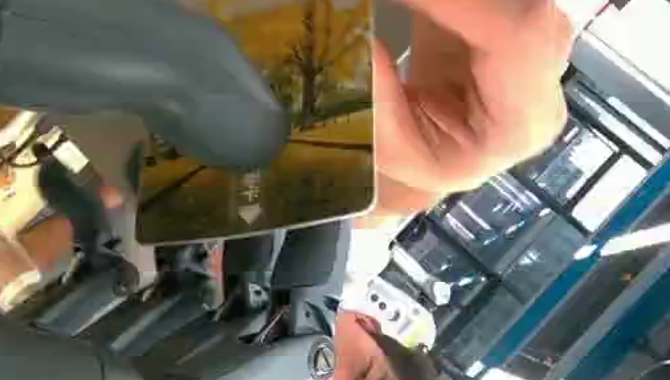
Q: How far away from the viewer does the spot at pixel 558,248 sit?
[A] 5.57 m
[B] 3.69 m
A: A
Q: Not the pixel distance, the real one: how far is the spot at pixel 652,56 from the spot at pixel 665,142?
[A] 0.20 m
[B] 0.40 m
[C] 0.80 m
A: C
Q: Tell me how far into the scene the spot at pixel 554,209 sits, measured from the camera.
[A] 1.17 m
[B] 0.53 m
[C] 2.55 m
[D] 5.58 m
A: D
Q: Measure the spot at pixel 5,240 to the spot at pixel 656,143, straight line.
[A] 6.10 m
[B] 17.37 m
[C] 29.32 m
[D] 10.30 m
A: A
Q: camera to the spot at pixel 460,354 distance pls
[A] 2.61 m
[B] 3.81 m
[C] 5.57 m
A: C
